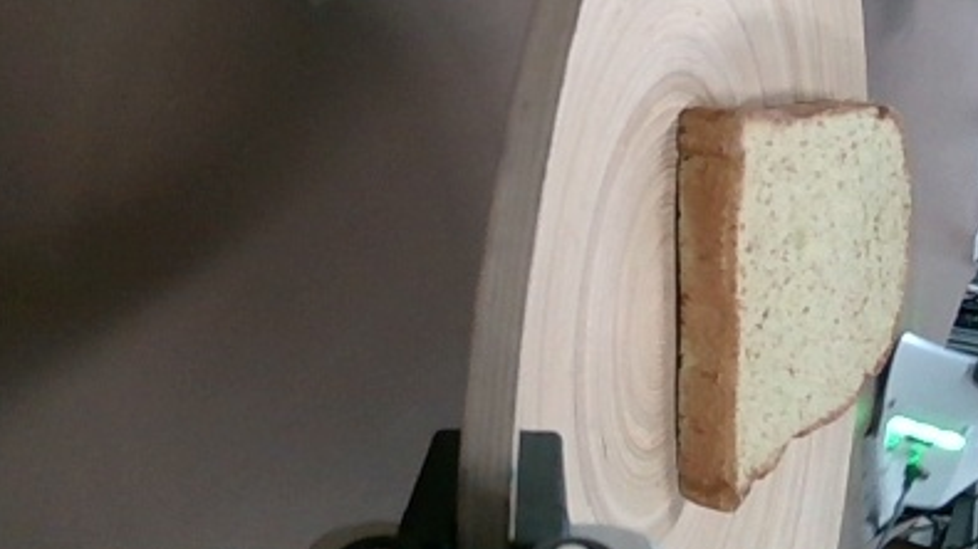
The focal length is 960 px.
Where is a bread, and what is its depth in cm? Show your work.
Location: (808, 285)
Opposite edges: (792, 102), (792, 443)
Span in pixels = 443 - 102 = 341 px
Real span: about 10.4 cm
Depth = focal length * real span / span in pixels = 960 * 10.4 / 341 = 29.3 cm
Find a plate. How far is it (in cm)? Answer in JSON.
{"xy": [669, 6], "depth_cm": 23.7}
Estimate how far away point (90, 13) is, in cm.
23.2
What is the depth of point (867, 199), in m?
0.31
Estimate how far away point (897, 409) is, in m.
1.06
